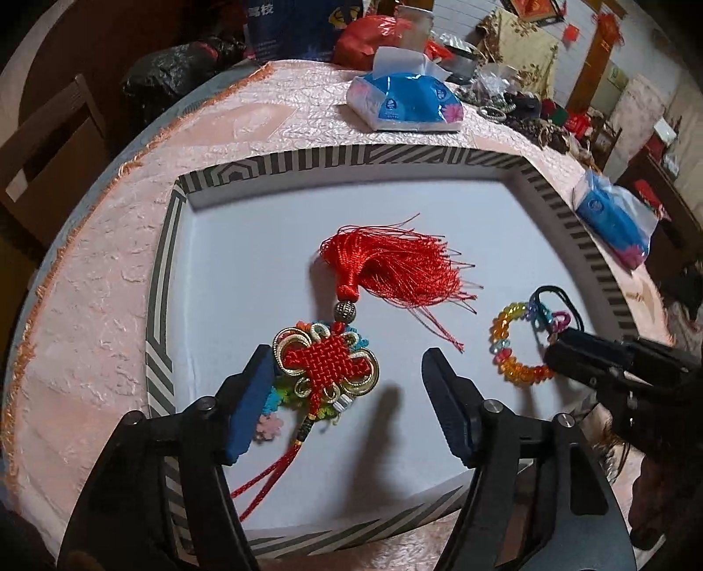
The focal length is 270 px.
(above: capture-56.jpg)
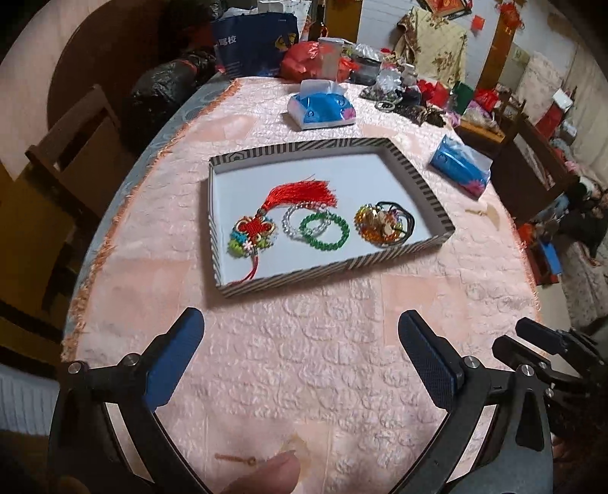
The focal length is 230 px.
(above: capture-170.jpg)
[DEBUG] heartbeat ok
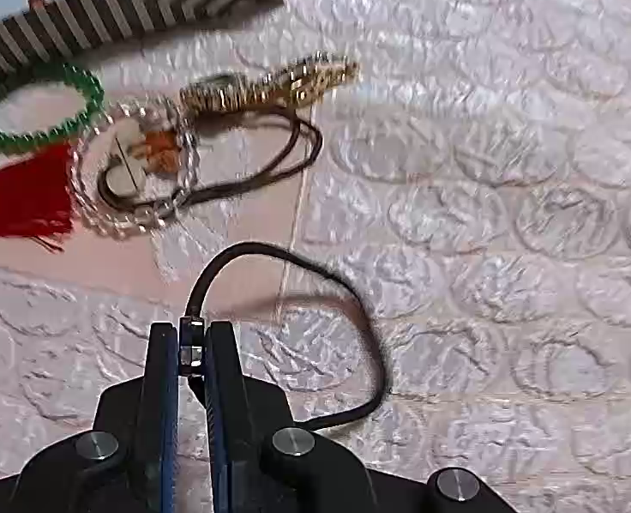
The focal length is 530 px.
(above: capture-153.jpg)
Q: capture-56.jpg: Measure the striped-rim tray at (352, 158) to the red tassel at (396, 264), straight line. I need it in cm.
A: 9.2
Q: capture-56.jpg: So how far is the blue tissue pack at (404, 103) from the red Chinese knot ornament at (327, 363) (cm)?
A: 30.2
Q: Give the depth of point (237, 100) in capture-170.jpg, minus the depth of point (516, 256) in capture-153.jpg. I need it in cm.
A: 35.0
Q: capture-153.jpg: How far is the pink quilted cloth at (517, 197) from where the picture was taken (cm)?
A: 18.8
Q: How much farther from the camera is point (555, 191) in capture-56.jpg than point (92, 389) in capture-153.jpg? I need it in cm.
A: 3.6
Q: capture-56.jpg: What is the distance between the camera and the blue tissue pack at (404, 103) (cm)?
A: 26.4
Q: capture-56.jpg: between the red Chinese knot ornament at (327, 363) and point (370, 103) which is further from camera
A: point (370, 103)
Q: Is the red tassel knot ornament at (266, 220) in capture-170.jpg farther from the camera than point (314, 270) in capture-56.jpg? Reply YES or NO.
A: YES
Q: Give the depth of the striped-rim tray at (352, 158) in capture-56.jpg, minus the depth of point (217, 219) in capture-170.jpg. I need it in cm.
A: -12.2
